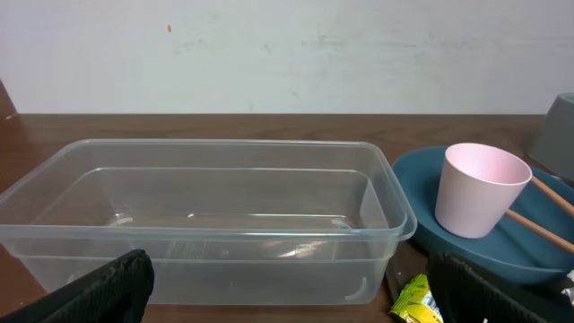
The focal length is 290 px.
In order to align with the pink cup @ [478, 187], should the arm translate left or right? right
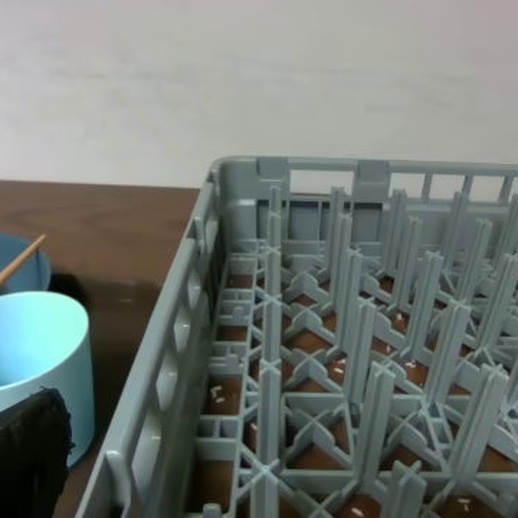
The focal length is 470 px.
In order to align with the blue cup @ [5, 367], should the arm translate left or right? left
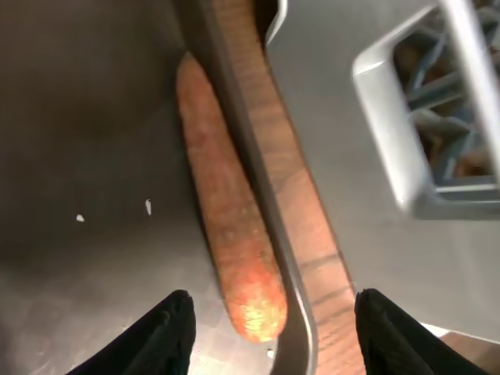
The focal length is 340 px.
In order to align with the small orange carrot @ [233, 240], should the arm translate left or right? left
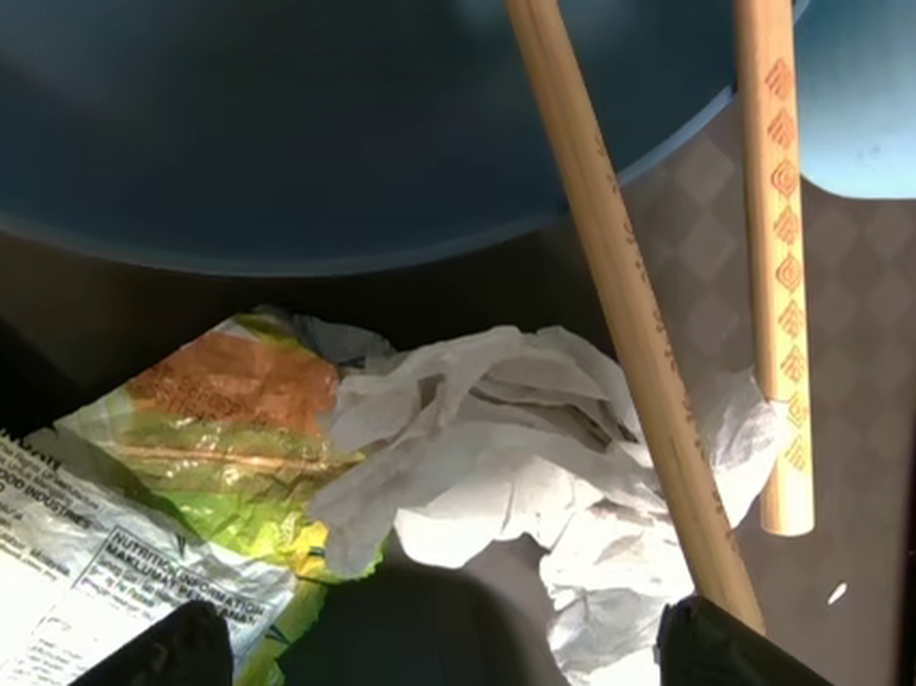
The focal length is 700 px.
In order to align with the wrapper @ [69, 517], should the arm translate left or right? left
